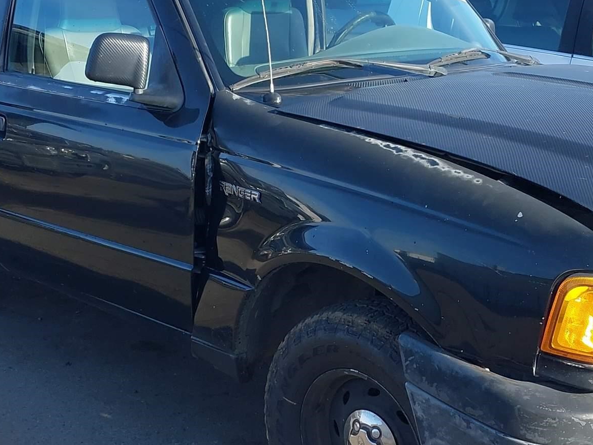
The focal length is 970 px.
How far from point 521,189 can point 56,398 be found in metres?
2.51

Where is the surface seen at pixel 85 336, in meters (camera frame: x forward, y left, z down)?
(4.94, 1.07, 0.58)

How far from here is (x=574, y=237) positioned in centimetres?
236

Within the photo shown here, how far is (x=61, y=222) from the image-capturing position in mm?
3802

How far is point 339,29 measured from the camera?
3.69m

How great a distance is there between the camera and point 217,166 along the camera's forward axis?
3180 millimetres

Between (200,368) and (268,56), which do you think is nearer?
(268,56)

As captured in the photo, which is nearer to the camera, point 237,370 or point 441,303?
point 441,303

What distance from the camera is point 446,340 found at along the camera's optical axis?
2.55m

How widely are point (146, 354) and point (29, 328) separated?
760mm

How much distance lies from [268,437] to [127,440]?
37.8 inches

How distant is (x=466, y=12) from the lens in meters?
4.22

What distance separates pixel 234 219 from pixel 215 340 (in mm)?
441

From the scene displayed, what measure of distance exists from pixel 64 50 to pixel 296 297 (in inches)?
56.8

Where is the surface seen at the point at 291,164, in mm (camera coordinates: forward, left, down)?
(2931, 15, -176)

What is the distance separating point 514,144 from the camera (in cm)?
273

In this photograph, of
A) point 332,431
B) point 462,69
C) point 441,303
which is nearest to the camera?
point 441,303

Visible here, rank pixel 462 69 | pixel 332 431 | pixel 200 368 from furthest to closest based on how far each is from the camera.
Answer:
pixel 200 368 → pixel 462 69 → pixel 332 431

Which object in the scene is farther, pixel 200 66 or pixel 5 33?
pixel 5 33

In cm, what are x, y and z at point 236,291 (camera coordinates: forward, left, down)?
(317, 20, 23)

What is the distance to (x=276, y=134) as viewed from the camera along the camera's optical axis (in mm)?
3011

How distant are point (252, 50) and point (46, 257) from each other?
50.3 inches

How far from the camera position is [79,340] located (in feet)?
16.0
